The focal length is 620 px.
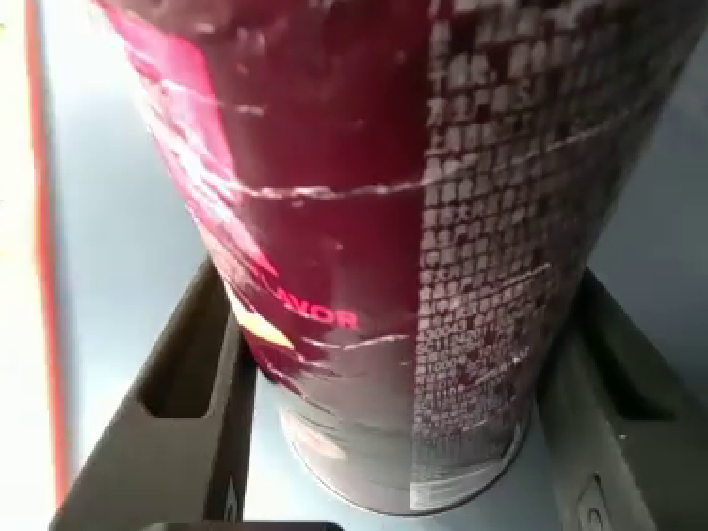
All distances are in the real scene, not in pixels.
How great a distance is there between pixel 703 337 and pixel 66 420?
0.837 feet

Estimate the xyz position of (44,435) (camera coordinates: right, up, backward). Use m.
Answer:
(-0.131, -0.072, -0.259)

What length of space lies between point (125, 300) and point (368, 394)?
0.236 meters

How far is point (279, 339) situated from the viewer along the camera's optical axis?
8.0cm

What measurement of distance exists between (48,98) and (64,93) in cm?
1.2

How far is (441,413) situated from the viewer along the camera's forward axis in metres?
0.090

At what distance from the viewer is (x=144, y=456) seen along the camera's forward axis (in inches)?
3.09

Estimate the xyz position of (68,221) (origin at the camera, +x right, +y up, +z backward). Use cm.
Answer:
(-15.6, 2.4, -33.3)

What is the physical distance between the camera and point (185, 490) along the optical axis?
7.5 centimetres

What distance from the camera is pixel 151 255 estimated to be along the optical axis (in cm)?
30.6

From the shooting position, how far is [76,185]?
0.348m

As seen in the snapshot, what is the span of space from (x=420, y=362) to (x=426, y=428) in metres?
0.021

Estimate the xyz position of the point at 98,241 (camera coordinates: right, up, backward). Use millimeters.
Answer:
(-133, 12, -319)

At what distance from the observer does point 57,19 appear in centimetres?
45.7

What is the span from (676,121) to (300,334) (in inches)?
9.66

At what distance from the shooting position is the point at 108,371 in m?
0.271

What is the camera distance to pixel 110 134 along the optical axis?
36.9 cm
